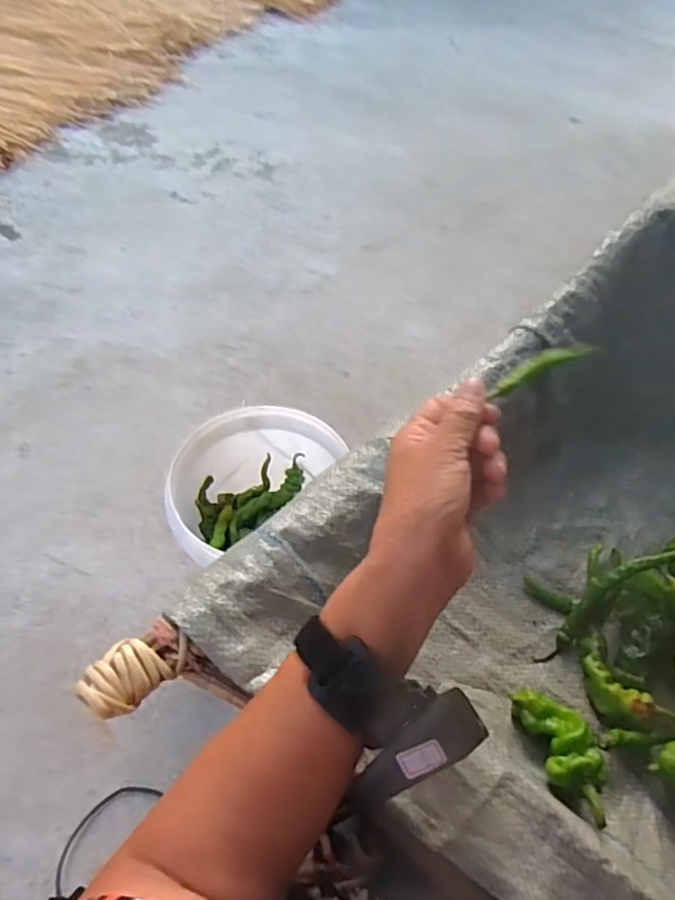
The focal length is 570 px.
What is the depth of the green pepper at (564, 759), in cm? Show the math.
Edge pixels: (529, 690), (604, 828)
Physical span ~ 10.4 cm
Apparent span = sqrt((604 - 529)**2 + (828 - 690)**2) = 157 px
Distance = focal length * physical span / apparent span = 570 * 10.4 / 157 = 37.8 cm
